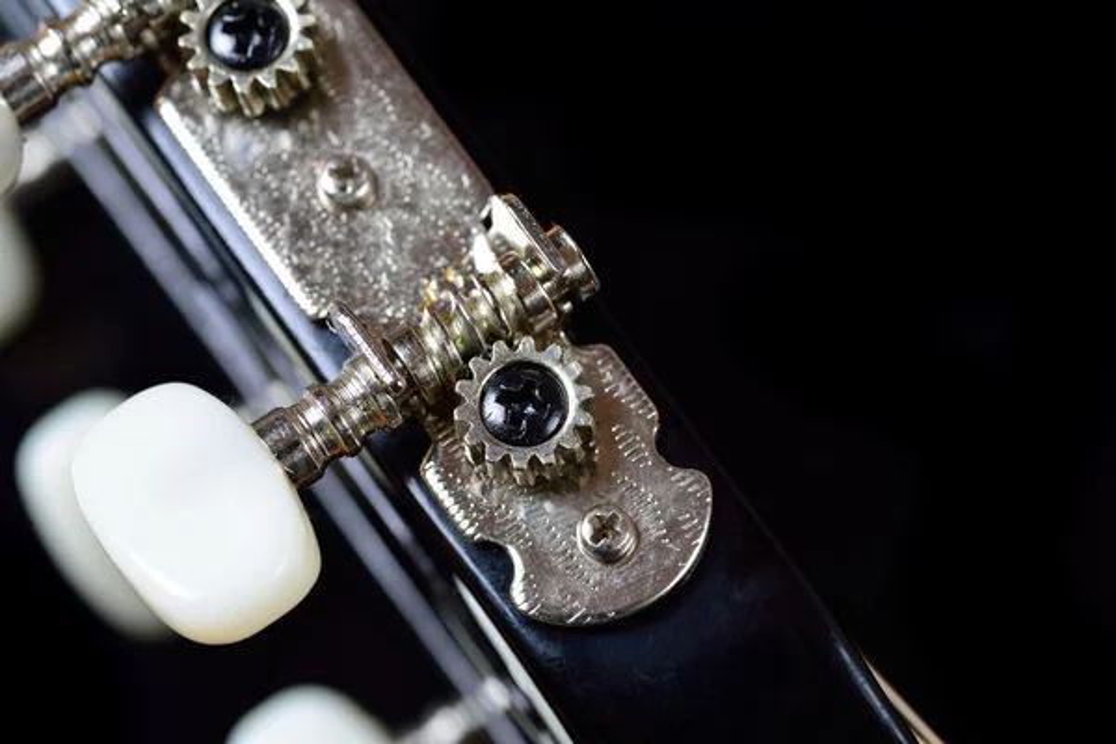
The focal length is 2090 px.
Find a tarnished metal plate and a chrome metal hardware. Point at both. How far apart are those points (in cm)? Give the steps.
Tarnished metal plate: at (568, 503), depth: about 14.8 cm
Chrome metal hardware: at (430, 345), depth: about 14.6 cm
Offset across the image: about 1.5 cm
Depth offset = 14.8 - 14.6 = 0.2 cm
Distance = sqrt(offset across the image^2 + depth offset^2) = sqrt(1.5^2 + 0.2^2) = 1.5 cm
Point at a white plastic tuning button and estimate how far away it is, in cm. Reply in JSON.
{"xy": [196, 514], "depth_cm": 13.7}
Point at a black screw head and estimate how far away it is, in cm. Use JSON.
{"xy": [523, 404], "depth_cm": 14.6}
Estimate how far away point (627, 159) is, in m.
0.19
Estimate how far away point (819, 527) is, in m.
0.18
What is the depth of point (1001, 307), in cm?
18.1
